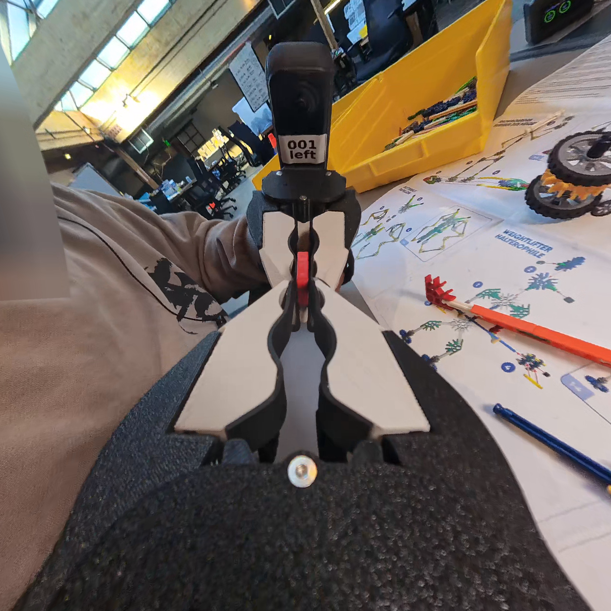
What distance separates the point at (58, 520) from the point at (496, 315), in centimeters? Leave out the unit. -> 30
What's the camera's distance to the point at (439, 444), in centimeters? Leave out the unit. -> 6
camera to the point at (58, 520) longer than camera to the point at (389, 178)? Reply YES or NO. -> NO
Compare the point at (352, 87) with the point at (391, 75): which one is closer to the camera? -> point at (391, 75)
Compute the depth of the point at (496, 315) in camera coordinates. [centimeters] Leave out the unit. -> 17
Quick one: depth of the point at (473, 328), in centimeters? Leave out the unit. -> 19
